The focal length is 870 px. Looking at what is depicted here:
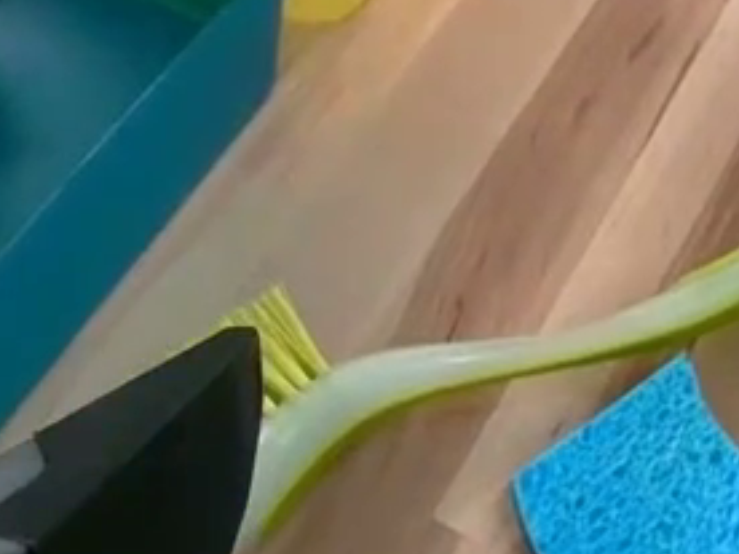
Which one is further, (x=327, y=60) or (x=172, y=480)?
(x=327, y=60)

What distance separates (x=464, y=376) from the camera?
24.5 cm

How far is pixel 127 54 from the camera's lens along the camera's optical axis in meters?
0.313

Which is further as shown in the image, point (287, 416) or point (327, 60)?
point (327, 60)

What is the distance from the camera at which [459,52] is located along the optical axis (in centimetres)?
31.5

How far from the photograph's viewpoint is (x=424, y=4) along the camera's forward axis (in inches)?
12.74

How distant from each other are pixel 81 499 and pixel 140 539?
0.036 feet

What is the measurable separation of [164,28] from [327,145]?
0.258ft

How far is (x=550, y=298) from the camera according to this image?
27.4 cm

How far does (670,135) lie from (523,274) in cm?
8.0

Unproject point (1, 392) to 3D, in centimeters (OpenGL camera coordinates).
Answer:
(-9.8, -3.0, -24.5)

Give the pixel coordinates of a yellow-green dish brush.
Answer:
[526, 359]

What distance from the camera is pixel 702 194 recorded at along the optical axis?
0.291 metres

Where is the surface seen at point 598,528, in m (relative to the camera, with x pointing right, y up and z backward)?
(0.061, -0.067, -0.230)

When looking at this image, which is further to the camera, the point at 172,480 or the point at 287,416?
the point at 287,416

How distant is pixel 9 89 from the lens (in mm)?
306

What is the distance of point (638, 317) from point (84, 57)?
0.689 feet

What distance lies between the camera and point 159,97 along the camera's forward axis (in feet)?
0.760
